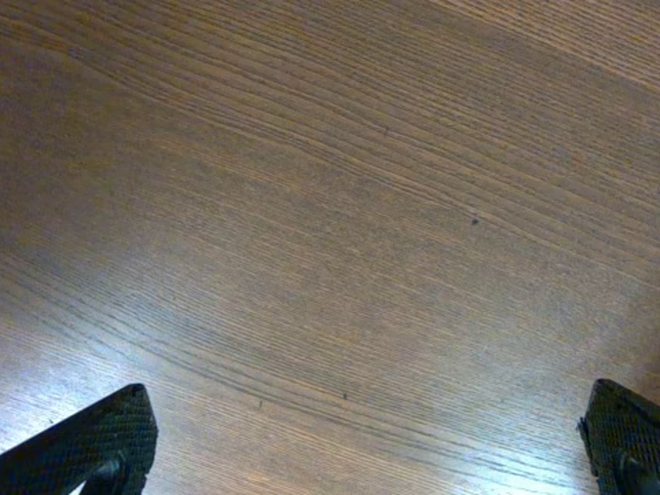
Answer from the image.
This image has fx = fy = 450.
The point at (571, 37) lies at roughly 235 mm from the camera.
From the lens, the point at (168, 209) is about 289 mm away.
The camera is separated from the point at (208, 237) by 289 mm.
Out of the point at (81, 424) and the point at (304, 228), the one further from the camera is the point at (304, 228).
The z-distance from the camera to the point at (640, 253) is 251 mm.
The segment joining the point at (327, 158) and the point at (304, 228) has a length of 45 mm.
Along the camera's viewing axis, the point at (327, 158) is 268 mm out.
